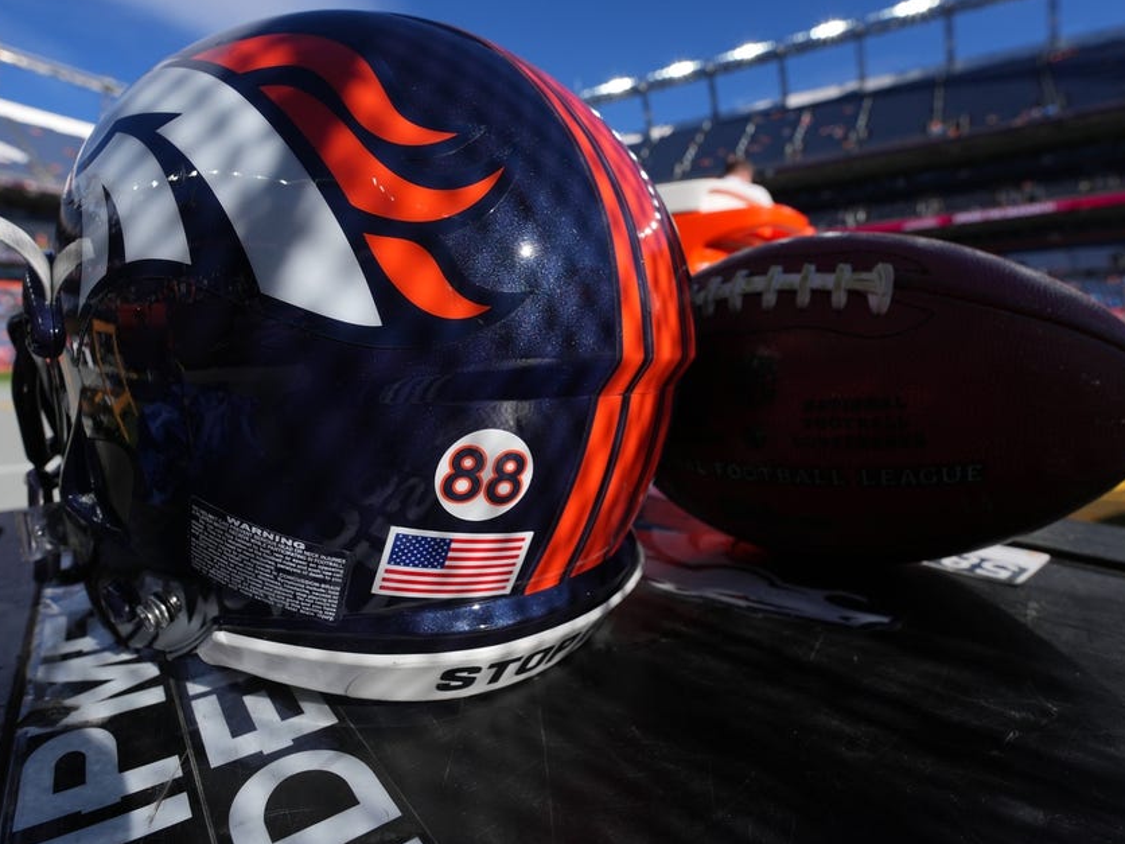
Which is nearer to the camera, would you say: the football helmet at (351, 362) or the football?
the football helmet
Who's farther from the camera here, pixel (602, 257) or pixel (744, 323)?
pixel (744, 323)
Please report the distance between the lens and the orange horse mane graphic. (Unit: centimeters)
28.5 cm
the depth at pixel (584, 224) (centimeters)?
31.1 cm
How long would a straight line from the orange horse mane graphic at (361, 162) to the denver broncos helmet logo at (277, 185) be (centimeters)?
2.9 cm
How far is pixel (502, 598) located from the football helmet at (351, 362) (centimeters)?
10.7 cm
